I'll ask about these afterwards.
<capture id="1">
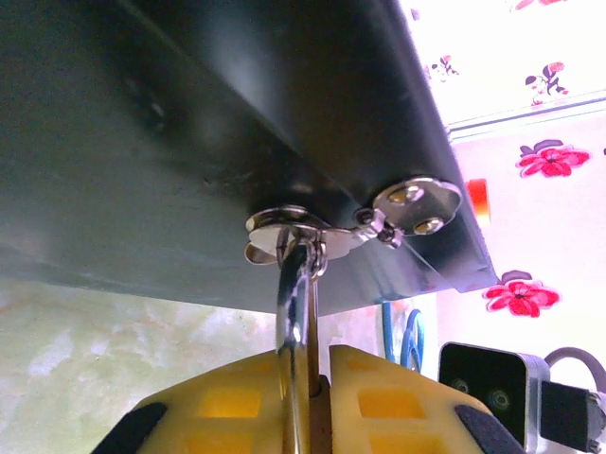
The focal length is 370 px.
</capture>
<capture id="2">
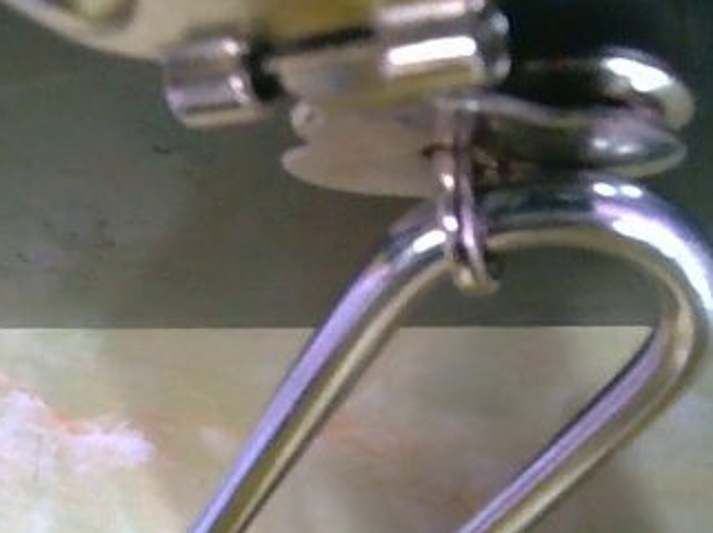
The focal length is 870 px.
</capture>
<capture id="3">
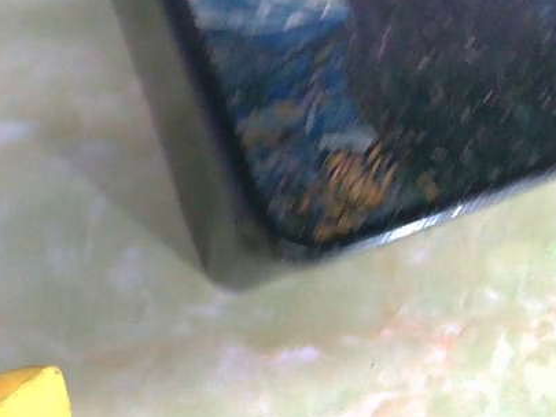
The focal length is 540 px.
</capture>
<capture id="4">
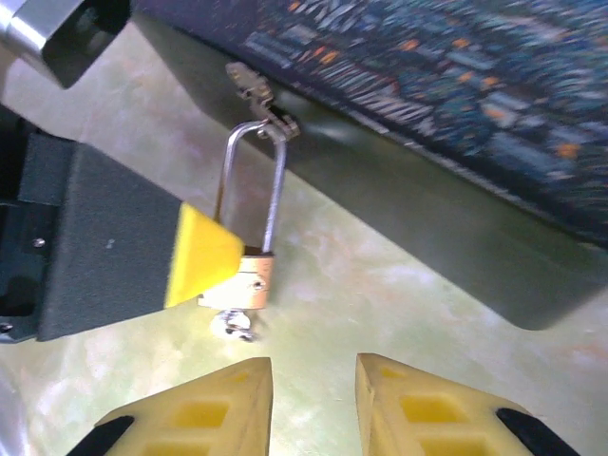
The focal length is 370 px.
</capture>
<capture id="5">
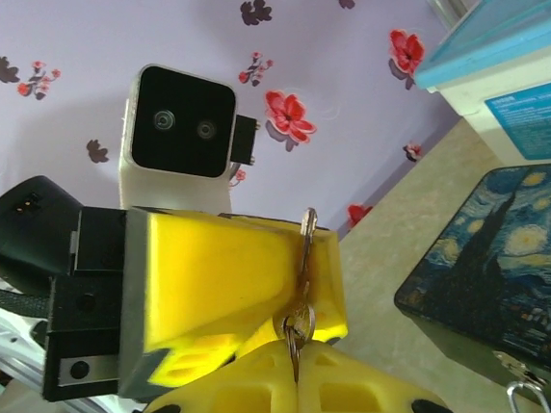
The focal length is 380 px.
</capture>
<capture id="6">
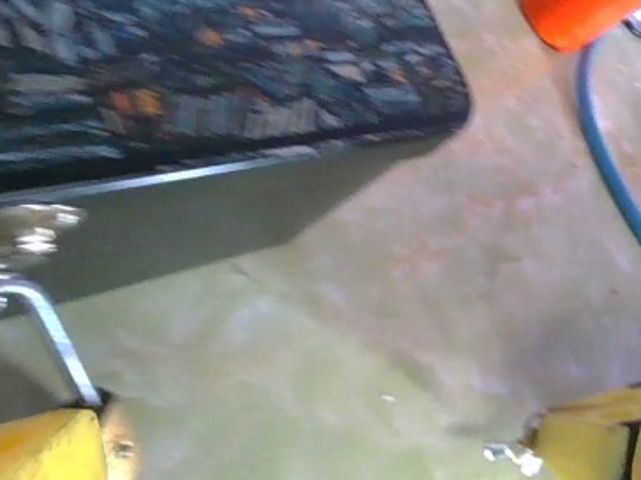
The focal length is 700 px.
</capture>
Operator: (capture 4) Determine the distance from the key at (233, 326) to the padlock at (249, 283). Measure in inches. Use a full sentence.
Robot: Taking depth into account, the key at (233, 326) and the padlock at (249, 283) are 1.3 inches apart.
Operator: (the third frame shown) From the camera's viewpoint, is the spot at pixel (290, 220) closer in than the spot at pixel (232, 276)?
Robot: yes
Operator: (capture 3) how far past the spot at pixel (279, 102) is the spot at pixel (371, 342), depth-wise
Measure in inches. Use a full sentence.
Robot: The offset in depth of the spot at pixel (371, 342) relative to the spot at pixel (279, 102) is 3.2 inches.
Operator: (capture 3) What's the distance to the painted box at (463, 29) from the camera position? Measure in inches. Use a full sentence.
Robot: The estimated depth of the painted box at (463, 29) from the camera is 5.1 inches.
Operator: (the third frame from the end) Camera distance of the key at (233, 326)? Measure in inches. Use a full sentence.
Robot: The key at (233, 326) appears at a camera distance of 6.8 inches.
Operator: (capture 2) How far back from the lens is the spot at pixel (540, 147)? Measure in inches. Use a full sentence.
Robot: Seen from the camera, the spot at pixel (540, 147) lies at a depth of 2.1 inches.
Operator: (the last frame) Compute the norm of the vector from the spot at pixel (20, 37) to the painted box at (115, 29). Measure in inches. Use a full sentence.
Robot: From the spot at pixel (20, 37) to the painted box at (115, 29) it is 0.7 inches.
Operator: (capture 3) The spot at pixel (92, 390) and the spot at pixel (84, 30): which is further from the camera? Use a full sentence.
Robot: In terms of distance to the camera, between the spot at pixel (92, 390) and the spot at pixel (84, 30) the larger belongs to the spot at pixel (84, 30).
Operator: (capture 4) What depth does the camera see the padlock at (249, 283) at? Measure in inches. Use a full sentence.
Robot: The padlock at (249, 283) is at a depth of 6.0 inches.
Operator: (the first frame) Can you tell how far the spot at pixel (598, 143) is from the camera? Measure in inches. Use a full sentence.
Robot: Relative to the camera, the spot at pixel (598, 143) sits at a depth of 27.2 inches.
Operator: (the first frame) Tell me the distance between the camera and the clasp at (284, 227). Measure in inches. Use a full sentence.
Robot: Measured from the camera, the clasp at (284, 227) is 2.7 inches away.
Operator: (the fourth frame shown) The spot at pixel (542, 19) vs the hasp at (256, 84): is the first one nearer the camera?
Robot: yes
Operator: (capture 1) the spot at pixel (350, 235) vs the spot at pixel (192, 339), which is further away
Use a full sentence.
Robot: As for the spot at pixel (350, 235) and the spot at pixel (192, 339), the farther away is the spot at pixel (192, 339).
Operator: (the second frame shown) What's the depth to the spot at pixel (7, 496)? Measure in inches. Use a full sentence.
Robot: The camera is separated from the spot at pixel (7, 496) by 5.6 inches.
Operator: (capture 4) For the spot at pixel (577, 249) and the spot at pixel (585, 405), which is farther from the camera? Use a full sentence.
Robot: In terms of distance to the camera, between the spot at pixel (577, 249) and the spot at pixel (585, 405) the larger belongs to the spot at pixel (585, 405).
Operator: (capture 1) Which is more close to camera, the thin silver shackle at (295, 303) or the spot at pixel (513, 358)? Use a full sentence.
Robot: Comparing how far the thin silver shackle at (295, 303) and the spot at pixel (513, 358) are from the camera, the nearer is the thin silver shackle at (295, 303).
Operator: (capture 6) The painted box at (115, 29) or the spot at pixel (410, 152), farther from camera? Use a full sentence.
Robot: Checking the painted box at (115, 29) against the spot at pixel (410, 152), the farther from the camera turns out to be the spot at pixel (410, 152).
